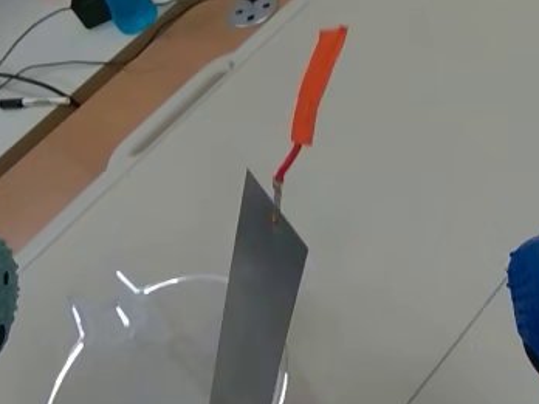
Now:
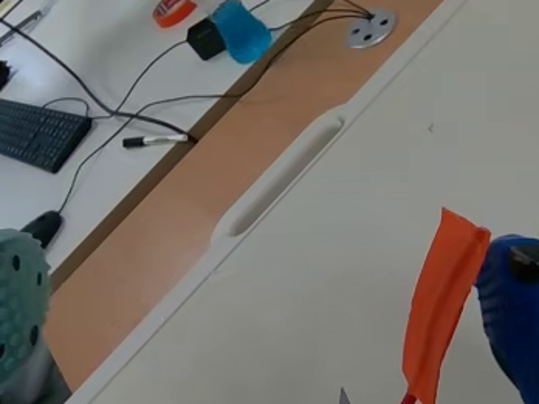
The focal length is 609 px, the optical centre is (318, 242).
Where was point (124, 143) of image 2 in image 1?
[0, 103]
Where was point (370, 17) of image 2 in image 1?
[254, 0]
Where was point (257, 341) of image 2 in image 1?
[156, 237]
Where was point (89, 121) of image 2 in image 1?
out of view
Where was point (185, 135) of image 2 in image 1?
[67, 98]
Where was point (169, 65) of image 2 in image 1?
[50, 31]
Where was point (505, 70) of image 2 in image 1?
[370, 27]
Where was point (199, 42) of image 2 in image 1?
[83, 10]
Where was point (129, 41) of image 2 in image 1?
[5, 5]
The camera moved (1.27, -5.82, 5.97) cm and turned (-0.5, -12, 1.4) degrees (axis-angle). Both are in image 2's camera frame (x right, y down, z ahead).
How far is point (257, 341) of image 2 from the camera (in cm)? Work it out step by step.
Same point in image 1: (156, 237)
Lens distortion: small
Corrected for the turn = (156, 237) rotated by (0.5, 12, -1.4) degrees = (287, 234)
Parallax in y = 234 - 341 = -107 px
Pixels from centre = 234 - 242 = -8 px
Depth = (focal length · move down - pixels from centre · move ahead) / parallax = (609 · (-5.82) - (-8) · 5.97) / (-107) = (-3544.38 - (-47.76)) / (-107) = -3496.62 / (-107) = 32.7 cm
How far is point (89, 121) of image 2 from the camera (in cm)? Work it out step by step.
Same point in image 1: out of view, so can't triangulate
Depth by eye ≈ 104.1 cm
